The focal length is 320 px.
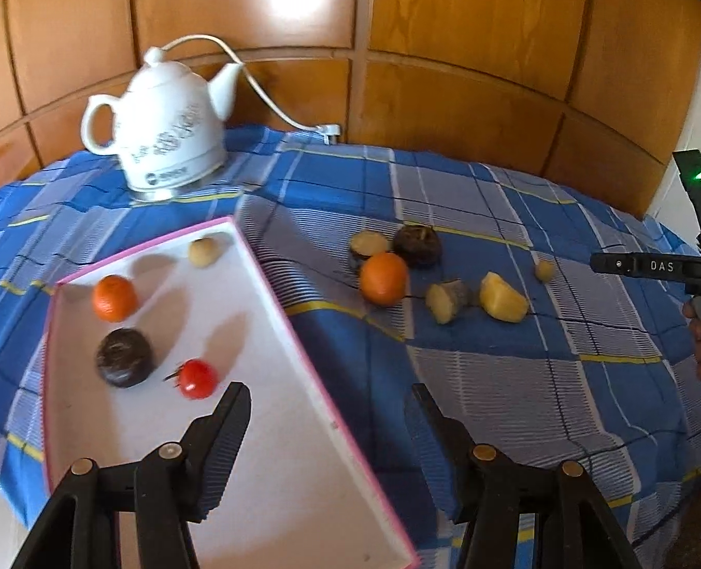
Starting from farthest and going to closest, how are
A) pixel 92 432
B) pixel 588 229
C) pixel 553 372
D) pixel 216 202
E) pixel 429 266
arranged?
pixel 588 229, pixel 216 202, pixel 429 266, pixel 553 372, pixel 92 432

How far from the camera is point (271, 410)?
183mm

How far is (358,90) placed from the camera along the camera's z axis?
451mm

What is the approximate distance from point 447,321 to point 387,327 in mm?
48

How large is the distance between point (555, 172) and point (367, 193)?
43.9cm

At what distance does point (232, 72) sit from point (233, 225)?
0.228 m

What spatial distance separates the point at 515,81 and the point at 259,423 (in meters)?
0.595

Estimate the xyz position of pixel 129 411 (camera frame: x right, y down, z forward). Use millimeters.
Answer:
(-149, 85, 165)

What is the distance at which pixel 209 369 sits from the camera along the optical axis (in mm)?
179

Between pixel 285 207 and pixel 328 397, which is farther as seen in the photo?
pixel 285 207

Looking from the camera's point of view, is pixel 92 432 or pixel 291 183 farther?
pixel 291 183

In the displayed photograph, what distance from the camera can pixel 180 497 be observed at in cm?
5.5

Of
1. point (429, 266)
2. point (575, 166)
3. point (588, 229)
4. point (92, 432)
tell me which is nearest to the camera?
point (92, 432)

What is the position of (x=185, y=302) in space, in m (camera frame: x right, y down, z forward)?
(-0.134, 0.013, 0.235)

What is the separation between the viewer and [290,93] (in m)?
0.451

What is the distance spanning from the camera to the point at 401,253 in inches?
11.55

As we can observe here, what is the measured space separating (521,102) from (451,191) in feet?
0.838

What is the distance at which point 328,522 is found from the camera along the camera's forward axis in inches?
5.50

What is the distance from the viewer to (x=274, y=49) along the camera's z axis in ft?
1.294

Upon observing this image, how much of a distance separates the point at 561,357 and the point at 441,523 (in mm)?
185

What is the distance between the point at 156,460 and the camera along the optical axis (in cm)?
6.2

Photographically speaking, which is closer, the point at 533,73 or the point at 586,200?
the point at 533,73

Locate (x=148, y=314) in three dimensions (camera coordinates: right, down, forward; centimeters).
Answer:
(-16.4, 2.3, 22.2)
